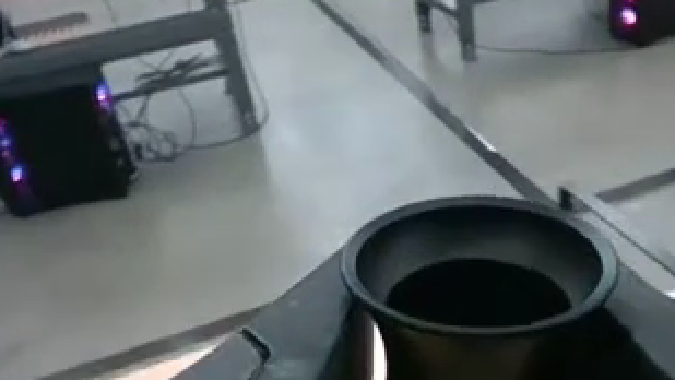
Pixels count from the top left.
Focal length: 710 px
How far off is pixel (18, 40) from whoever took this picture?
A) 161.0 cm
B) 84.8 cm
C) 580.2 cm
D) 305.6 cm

D

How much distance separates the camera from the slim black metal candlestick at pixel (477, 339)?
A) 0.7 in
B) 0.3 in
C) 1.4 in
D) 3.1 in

D

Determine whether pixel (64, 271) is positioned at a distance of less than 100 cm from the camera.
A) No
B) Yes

A

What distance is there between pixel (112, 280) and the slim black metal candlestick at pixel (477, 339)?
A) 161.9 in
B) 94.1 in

B

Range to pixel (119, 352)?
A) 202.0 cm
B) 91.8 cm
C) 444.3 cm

A

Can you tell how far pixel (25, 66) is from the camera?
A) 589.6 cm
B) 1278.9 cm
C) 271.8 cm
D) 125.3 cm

C

